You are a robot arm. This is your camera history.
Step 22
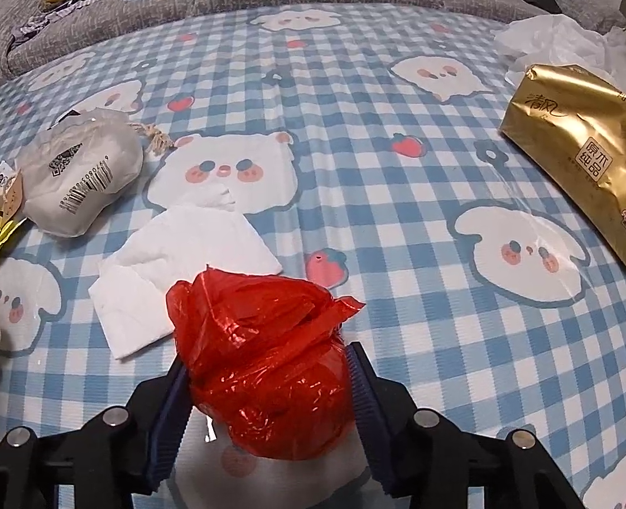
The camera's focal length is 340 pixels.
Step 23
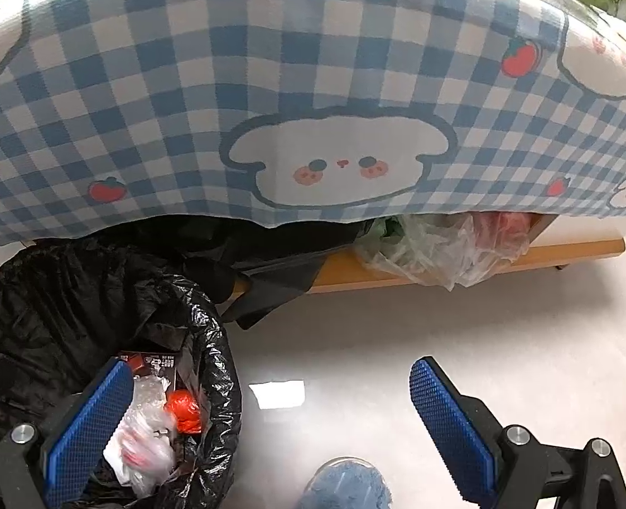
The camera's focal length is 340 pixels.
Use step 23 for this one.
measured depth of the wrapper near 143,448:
31 cm
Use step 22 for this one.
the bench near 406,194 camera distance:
20 cm
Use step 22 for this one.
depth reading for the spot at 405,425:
7 cm
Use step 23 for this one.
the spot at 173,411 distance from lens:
34 cm
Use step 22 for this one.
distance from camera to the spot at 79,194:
16 cm
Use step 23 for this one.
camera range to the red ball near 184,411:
34 cm
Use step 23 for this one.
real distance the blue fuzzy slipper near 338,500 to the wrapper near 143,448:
25 cm
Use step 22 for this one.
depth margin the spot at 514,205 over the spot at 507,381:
6 cm
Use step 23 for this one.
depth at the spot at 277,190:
20 cm
